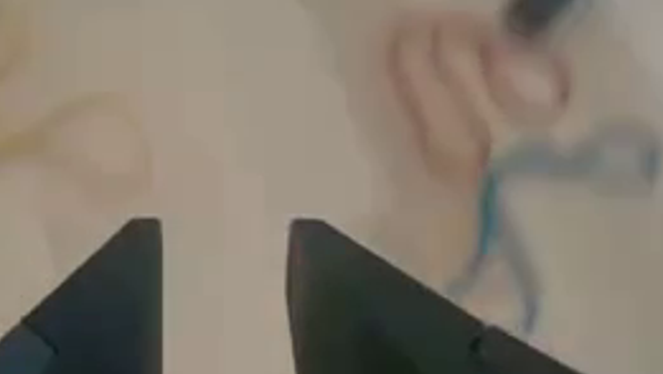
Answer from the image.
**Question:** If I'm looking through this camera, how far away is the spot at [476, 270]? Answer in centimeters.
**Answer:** 34.6

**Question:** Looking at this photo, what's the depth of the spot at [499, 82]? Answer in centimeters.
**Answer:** 38.9

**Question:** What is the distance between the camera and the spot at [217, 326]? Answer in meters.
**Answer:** 0.310

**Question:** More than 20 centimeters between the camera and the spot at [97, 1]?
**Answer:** Yes.

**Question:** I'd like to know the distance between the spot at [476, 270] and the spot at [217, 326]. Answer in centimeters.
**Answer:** 10.6

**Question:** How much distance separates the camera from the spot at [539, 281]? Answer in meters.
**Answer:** 0.350

